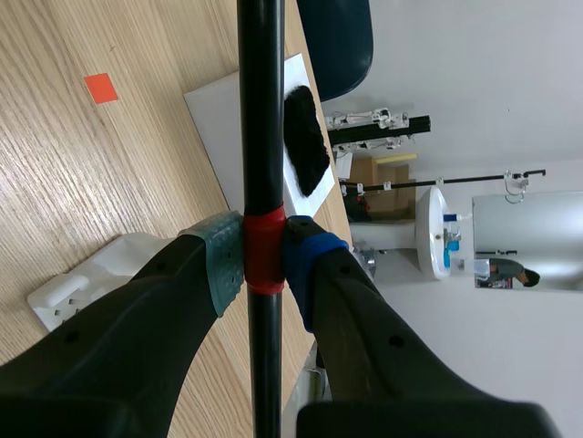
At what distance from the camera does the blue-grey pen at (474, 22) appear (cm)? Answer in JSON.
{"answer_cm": null}
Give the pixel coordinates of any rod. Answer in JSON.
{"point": [261, 119]}
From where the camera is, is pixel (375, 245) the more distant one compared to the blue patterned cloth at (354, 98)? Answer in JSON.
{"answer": null}
